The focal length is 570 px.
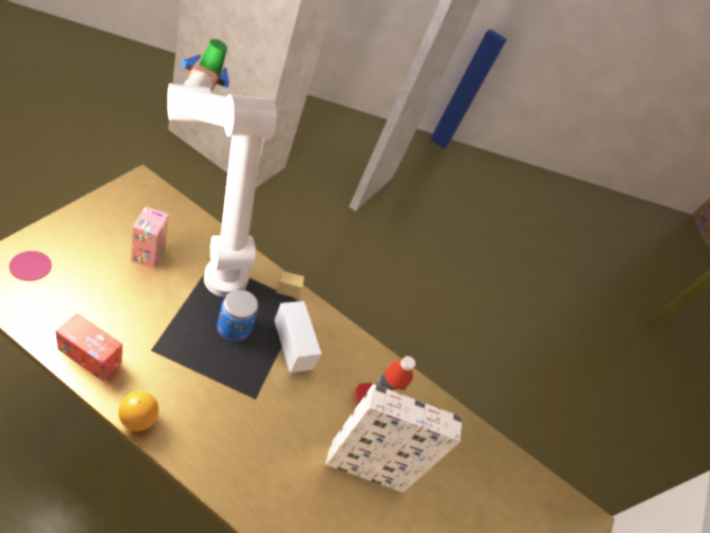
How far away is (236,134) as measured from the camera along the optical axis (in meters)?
1.228

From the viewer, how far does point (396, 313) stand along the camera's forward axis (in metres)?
2.748

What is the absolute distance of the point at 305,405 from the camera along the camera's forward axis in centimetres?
137.6

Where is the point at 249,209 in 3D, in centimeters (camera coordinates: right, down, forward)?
(-24.9, -13.4, 135.7)

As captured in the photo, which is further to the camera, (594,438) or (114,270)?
(594,438)

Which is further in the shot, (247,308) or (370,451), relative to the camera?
(247,308)

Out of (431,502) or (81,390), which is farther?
(431,502)

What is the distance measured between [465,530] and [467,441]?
0.218 meters

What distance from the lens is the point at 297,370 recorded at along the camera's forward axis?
1.419 m

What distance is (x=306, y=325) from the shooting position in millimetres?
1426

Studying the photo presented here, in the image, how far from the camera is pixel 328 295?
105.63 inches

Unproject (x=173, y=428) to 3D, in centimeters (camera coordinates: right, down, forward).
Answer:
(-39.3, 35.2, 124.1)

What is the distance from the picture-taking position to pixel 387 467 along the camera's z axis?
1246 mm

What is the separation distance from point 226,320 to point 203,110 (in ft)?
1.623

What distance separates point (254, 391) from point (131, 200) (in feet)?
2.173

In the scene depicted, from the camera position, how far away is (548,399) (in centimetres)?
271.7

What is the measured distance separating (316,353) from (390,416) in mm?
341
